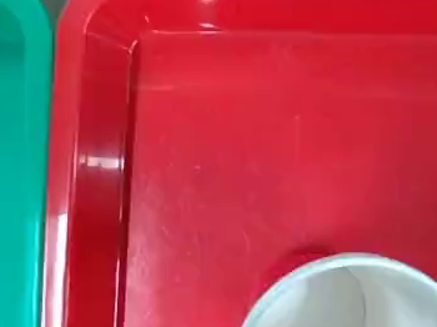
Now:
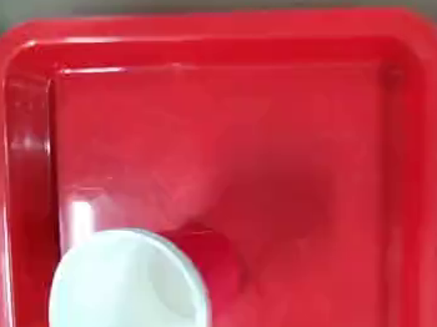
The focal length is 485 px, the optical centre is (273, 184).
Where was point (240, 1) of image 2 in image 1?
out of view
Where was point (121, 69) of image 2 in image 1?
[231, 31]
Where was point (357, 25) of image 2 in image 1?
out of view
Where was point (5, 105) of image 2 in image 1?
[83, 67]
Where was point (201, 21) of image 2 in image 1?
out of view
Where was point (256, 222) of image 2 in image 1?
[389, 241]
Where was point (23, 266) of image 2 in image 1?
[83, 278]
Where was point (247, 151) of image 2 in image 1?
[384, 148]
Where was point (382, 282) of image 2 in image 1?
out of view
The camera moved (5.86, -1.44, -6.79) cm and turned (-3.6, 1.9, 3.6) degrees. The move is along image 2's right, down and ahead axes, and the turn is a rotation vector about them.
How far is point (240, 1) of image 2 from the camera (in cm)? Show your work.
Same point in image 1: out of view, so can't triangulate
Depth by eye ~ 28.8 cm
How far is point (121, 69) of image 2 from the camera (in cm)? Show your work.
Same point in image 1: (231, 31)
Lens distortion: small
Without the rotation = (231, 31) rotated by (3.6, -1.9, -3.6) degrees = (203, 0)
Disparity in x = 203 - 121 = 82 px
Pixels from centre = 203 - 273 = -70 px
Depth = (focal length * move right - pixels from centre * move ahead) / disparity = (485 * 5.86 - (-70) * (-6.79)) / 82 = (2842.1 - 475.3) / 82 = 2366.8 / 82 = 28.9 cm
